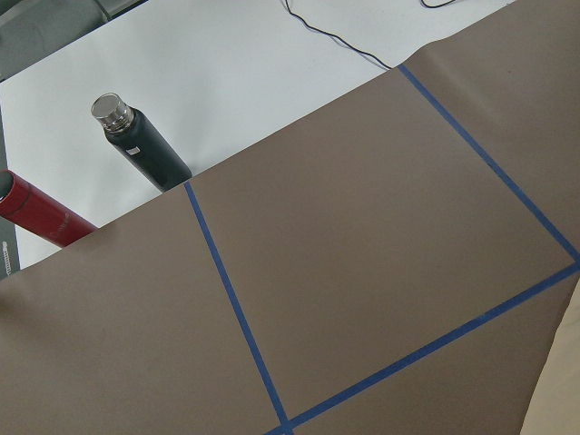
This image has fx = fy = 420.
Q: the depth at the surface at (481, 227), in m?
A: 0.545
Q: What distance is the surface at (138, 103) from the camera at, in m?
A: 0.949
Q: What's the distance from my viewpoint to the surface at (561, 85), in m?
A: 0.608
